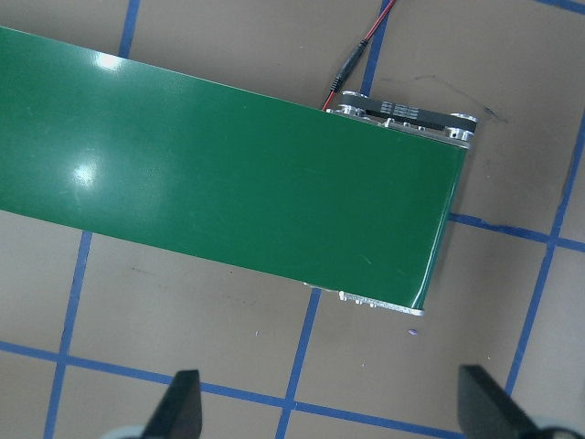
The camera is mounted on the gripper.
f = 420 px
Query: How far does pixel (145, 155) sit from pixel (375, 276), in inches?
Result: Looks like 8.9 in.
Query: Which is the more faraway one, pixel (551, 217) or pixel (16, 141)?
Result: Pixel (551, 217) is more distant.
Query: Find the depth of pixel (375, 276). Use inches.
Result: 15.0 in or so.
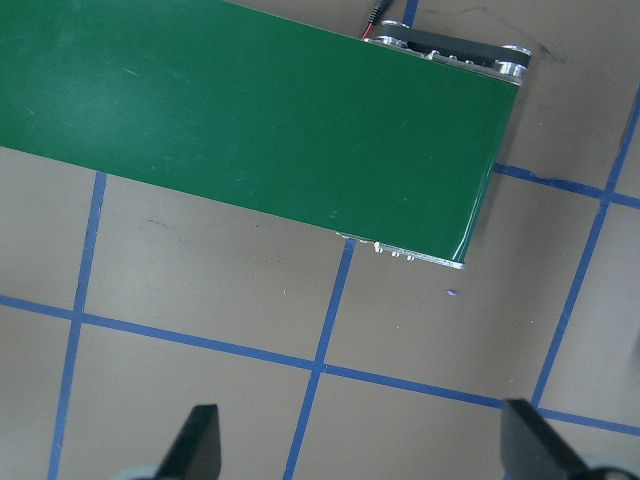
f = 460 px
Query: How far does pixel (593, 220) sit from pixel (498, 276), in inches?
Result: Looks like 4.3 in.
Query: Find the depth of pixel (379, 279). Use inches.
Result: 18.3 in or so.
